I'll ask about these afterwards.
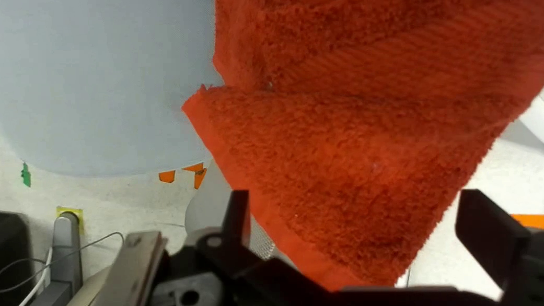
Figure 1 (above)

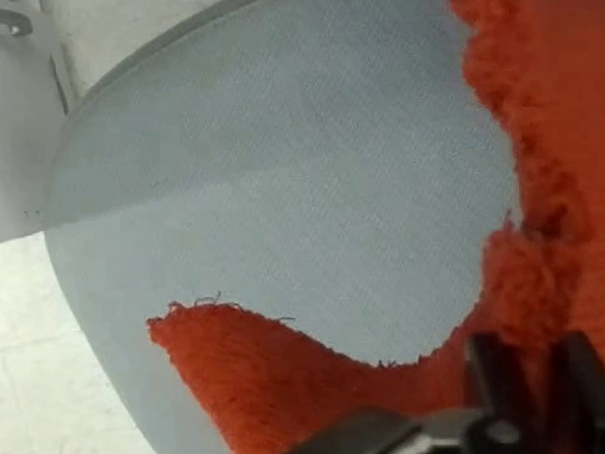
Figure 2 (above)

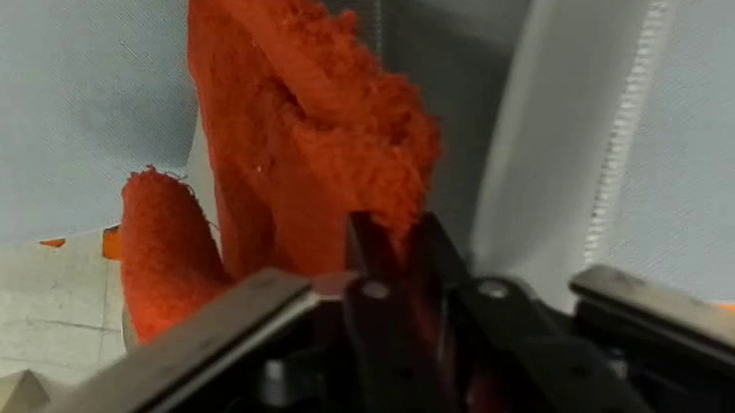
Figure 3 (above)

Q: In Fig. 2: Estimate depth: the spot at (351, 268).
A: 80.6 cm.
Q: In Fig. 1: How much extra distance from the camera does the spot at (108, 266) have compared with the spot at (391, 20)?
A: 114.1 cm.
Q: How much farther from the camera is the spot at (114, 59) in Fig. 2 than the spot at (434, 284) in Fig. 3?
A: 109.7 cm.
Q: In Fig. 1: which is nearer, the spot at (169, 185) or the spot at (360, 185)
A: The spot at (360, 185).
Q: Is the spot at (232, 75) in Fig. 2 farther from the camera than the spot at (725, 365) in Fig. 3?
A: Yes.
